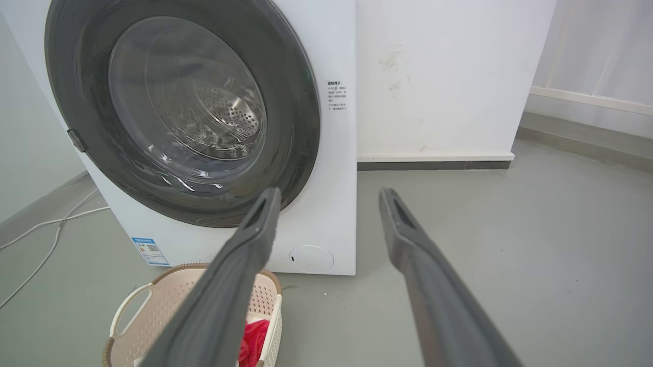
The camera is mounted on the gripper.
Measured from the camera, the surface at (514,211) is 875 millimetres away.
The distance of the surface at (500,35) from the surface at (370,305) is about 967 millimetres.
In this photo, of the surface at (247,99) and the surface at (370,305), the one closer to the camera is the surface at (247,99).
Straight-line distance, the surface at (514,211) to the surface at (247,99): 943 millimetres.
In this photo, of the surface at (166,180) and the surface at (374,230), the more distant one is the surface at (374,230).
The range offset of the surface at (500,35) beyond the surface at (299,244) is 213 millimetres.
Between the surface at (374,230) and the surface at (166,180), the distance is 617 millimetres.
